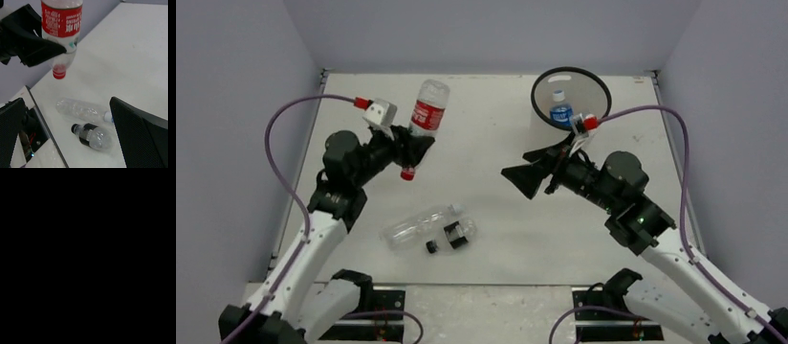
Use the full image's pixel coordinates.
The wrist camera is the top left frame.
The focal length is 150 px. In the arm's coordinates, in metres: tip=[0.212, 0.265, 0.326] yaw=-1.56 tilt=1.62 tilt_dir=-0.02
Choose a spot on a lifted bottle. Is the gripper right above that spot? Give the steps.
Lifted bottle: pixel (61, 22)
Going straight down, the gripper lands at: (138, 165)
Gap right in the picture ≈ -0.001 m
Gap up in the picture ≈ 0.139 m
Picture right, in the arm's axes = (cos(yaw), sin(yaw)) = (cos(-1.56), sin(-1.56)) = (0.011, -1.000)
Picture up, in the arm's axes = (-sin(yaw), cos(yaw)) = (1.000, 0.011)
Move = gap right · picture right + gap up · picture up = -0.001 · (0.011, -1.000) + 0.139 · (1.000, 0.011) = (0.139, 0.003) m
Target = tip + move = (0.212, 0.265) + (0.139, 0.003) = (0.351, 0.268) m
Distance to move = √(0.139² + 0.003²) = 0.139 m
Lined up (within 0.02 m)? 0.139 ≥ 0.02, so no
